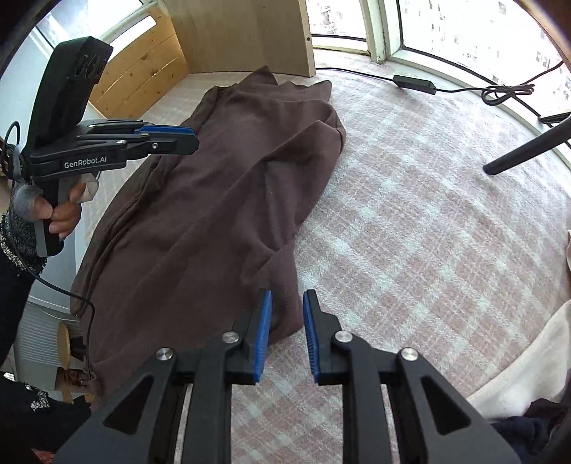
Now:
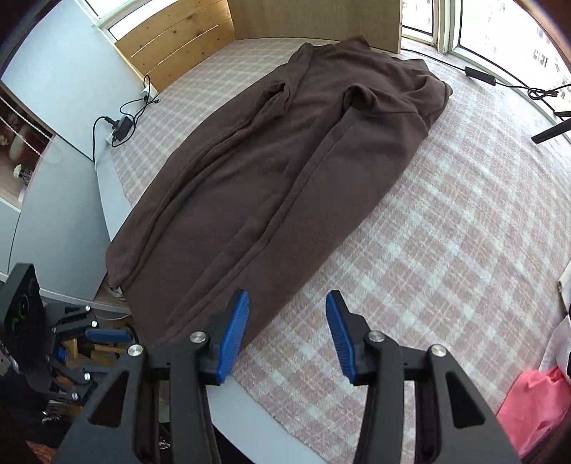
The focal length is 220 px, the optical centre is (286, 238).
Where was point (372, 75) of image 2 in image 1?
[250, 121]
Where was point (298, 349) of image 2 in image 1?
hidden
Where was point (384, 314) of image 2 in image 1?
hidden
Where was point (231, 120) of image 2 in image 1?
[133, 191]
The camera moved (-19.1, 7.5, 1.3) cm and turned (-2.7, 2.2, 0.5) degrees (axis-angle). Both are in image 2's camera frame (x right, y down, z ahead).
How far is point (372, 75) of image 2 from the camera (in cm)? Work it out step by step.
In image 1: (250, 121)
Lens distortion: too large to triangulate
Depth ≈ 24.4 cm
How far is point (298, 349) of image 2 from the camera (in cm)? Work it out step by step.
In image 1: hidden, so can't triangulate
Depth ≈ 17.3 cm
